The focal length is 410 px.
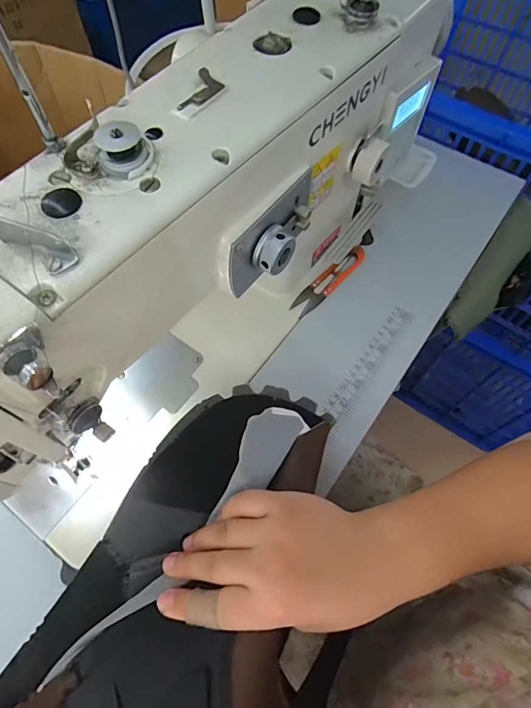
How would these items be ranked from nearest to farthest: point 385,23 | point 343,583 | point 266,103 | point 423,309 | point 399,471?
point 343,583 < point 266,103 < point 385,23 < point 423,309 < point 399,471

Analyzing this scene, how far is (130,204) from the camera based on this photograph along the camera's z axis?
0.741ft

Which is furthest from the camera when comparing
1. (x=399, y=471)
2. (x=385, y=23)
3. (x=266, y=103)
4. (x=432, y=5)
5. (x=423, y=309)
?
(x=399, y=471)

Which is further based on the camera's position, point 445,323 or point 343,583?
point 445,323

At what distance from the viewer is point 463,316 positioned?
494 millimetres

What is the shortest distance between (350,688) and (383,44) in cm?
57.1

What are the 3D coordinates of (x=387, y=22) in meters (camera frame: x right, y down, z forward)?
(0.093, -0.254, 0.313)

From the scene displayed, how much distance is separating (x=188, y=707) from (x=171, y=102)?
35.9cm

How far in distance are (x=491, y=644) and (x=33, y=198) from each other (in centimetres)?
38.8

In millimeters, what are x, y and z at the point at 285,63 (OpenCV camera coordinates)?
(14, -202, 285)

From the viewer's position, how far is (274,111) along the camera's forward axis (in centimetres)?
26.3

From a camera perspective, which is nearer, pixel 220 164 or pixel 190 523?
pixel 220 164

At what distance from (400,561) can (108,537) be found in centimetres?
20.0

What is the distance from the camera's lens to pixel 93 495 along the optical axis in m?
0.374

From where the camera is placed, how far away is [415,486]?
56.6 centimetres

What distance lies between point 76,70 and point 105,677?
1.055 m

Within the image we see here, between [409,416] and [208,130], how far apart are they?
1082 mm

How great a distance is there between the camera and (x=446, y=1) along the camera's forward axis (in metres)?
0.367

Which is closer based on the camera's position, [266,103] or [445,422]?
[266,103]

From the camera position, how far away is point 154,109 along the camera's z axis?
0.855 ft

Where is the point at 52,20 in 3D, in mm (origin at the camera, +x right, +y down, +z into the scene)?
(-656, -1026, 1262)

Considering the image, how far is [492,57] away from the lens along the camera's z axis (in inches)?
32.49

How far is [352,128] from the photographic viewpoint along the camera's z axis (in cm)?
35.0
